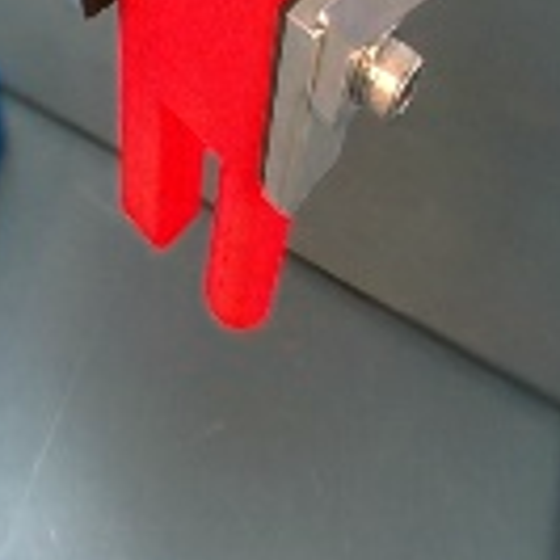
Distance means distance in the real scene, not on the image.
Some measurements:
What distance separates the point at (292, 536) from the point at (553, 376)? Roughly 15.5 centimetres
Depth to the point at (317, 195), please. Roughly 37.7 centimetres
how far is it the point at (557, 343) to the point at (317, 195) Roughly 13.6 centimetres
What is the depth value of the point at (553, 376)? Roughly 38.1 centimetres
Distance of the point at (292, 536) from the lens? Roughly 33.5 centimetres
